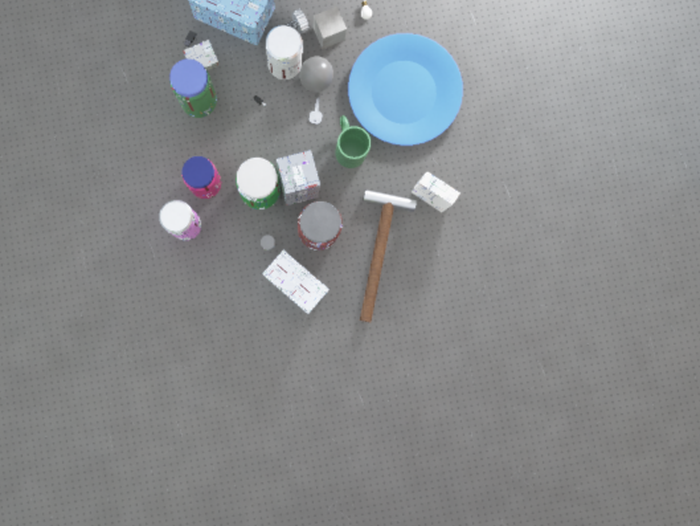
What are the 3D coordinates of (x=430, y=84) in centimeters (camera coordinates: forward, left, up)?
(137.1, -17.3, 39.0)

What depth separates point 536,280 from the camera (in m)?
1.357

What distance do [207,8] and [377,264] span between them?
0.641 m

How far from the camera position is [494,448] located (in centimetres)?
131.7

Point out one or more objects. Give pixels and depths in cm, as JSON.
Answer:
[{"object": "jar", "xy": [201, 176], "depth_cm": 120.1}, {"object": "box", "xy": [203, 54], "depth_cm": 131.4}]

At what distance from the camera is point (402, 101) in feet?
4.467

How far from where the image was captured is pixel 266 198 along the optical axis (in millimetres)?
1216

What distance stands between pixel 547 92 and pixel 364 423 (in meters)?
0.821

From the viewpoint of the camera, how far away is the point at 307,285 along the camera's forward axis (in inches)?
48.62

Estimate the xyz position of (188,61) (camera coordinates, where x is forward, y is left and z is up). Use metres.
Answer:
(1.193, 0.320, 0.397)

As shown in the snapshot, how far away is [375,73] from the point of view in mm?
1360

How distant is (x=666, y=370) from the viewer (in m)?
1.365

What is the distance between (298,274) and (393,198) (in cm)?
26.7

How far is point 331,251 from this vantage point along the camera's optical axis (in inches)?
52.06
